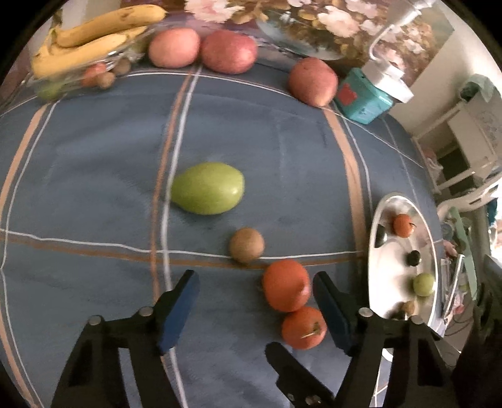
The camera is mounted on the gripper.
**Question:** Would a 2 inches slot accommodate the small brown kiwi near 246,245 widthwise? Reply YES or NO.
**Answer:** YES.

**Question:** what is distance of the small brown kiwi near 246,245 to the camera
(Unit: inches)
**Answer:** 5.2

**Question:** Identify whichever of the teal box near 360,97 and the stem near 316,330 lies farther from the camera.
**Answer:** teal box

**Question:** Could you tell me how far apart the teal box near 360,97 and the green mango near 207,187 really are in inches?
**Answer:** 11.7

